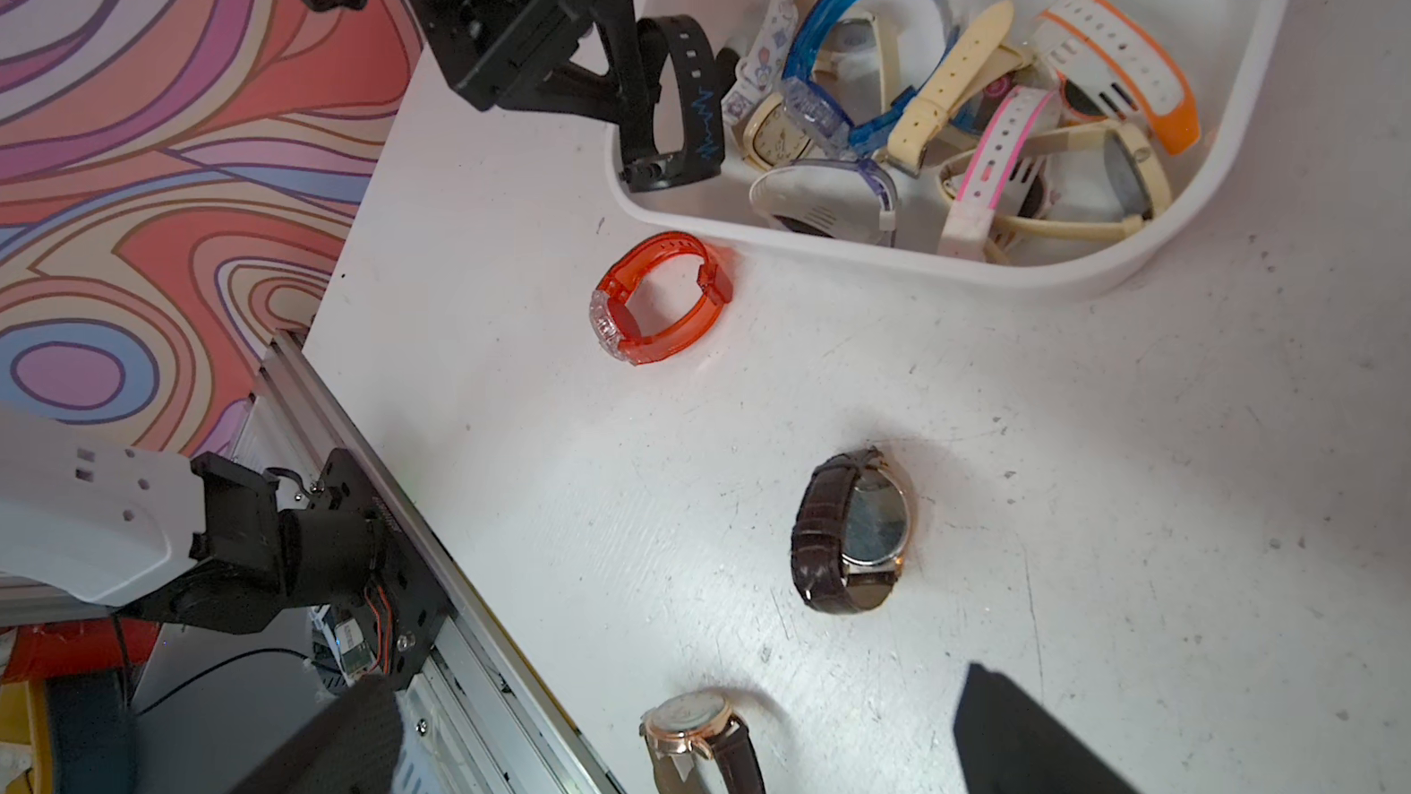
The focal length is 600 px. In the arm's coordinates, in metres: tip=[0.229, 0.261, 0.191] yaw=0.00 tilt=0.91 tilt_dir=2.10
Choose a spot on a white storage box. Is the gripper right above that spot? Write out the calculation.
White storage box: pixel (1276, 14)
Spot straight below the gripper: (939, 618)
Offset right in the image ~ 0.119 m
Offset up in the image ~ 0.155 m
Image right, in the arm's axes = (cos(yaw), sin(yaw)) = (cos(0.00), sin(0.00)) = (1.000, 0.000)
Image up, in the arm's axes = (-sin(yaw), cos(yaw)) = (0.000, 1.000)
Move = offset right * image right + offset up * image up = 0.119 * (1.000, 0.000) + 0.155 * (0.000, 1.000) = (0.119, 0.155) m
New position = tip + move = (0.229, 0.261) + (0.119, 0.155) = (0.348, 0.416) m
Length of the move = sqrt(0.119**2 + 0.155**2) = 0.195 m
Lined up (within 0.02 m)? 0.195 >= 0.02, so no
